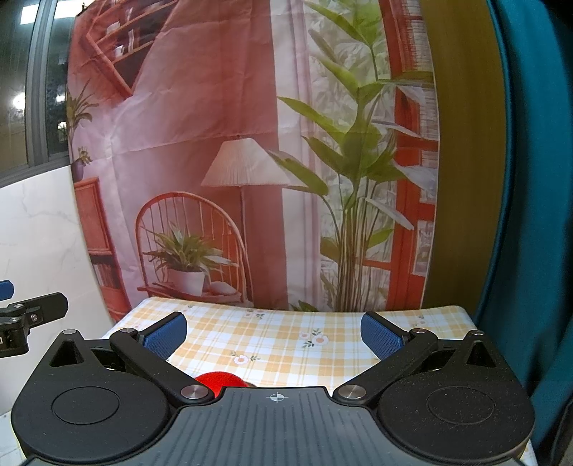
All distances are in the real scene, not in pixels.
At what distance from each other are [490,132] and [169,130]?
2.884ft

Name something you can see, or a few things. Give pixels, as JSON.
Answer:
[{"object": "teal curtain", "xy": [530, 179]}]

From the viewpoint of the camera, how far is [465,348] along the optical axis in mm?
67

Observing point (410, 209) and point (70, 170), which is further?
point (70, 170)

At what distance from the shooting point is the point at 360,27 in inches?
17.73

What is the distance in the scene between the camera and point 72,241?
0.94 meters

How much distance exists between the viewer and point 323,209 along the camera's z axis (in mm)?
656

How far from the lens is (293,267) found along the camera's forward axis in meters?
0.74

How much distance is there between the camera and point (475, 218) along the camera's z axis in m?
0.57

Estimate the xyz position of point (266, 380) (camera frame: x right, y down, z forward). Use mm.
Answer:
(-14, 250, 475)

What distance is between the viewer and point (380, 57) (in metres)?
0.47

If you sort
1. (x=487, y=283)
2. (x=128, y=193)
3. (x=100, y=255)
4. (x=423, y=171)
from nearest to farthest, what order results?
(x=423, y=171) < (x=487, y=283) < (x=128, y=193) < (x=100, y=255)

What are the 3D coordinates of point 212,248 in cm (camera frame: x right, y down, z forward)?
(-18.1, -0.6, 78.0)

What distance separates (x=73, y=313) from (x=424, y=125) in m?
1.47

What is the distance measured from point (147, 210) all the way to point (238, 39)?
584 millimetres

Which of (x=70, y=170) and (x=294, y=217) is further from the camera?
(x=70, y=170)

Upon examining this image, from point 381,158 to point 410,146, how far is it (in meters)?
0.08

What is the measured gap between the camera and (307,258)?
0.72 meters
